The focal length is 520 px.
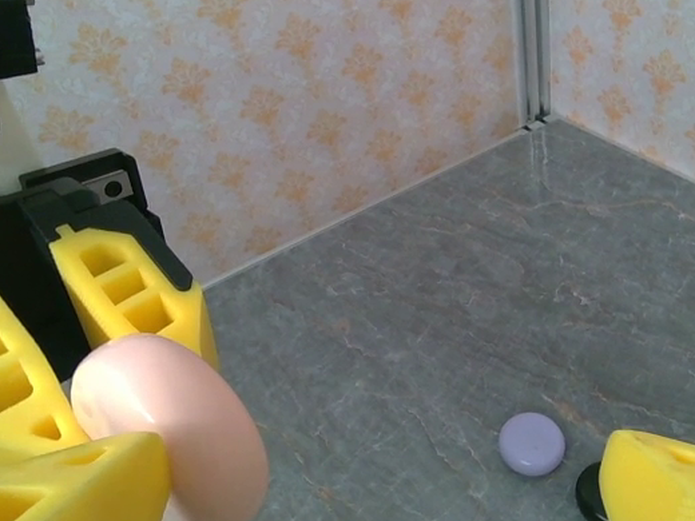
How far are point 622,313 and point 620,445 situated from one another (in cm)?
44.3

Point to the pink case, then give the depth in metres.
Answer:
(175, 429), 0.099 metres

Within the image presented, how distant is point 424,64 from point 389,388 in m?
0.465

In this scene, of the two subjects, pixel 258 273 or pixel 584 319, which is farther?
pixel 258 273

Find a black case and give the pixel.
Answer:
[591,493]

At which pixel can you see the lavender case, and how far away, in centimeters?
[532,444], 38.8 centimeters

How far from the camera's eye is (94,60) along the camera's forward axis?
57.7 cm

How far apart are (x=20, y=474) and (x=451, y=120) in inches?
30.71

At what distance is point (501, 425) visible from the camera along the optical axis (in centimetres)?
42.6

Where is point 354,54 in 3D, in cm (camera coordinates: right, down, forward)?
(1.0, -26.9, 68.0)

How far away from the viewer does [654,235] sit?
0.532m

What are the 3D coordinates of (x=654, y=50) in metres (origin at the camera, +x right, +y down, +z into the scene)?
(0.358, -0.246, 0.581)

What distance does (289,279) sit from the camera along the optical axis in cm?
64.7

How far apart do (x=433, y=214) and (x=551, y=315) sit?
8.75 inches

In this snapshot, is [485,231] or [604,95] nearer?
[485,231]

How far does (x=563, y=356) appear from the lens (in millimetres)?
458

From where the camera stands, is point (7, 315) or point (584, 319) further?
point (584, 319)

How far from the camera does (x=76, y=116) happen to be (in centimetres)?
60.0

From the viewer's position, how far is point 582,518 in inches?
14.05

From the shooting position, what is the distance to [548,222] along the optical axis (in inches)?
23.37
